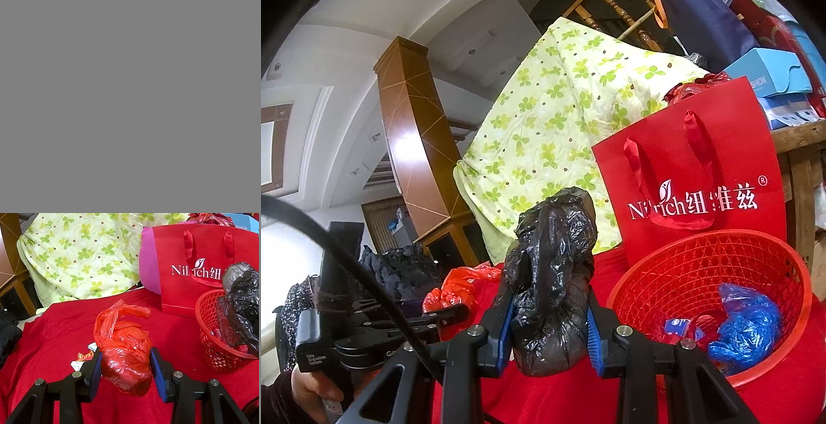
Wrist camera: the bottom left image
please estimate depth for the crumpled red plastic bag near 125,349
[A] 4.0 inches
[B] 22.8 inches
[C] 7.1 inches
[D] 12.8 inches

A

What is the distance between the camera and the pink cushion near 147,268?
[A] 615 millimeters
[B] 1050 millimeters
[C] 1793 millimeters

A

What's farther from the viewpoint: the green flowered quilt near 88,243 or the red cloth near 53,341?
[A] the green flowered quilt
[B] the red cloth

A

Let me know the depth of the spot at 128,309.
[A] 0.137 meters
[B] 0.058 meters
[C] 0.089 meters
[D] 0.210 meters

A

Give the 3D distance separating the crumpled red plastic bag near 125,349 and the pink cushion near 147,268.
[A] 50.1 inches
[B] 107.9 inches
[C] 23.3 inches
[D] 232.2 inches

C

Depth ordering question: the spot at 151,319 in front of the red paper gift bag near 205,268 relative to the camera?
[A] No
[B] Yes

A

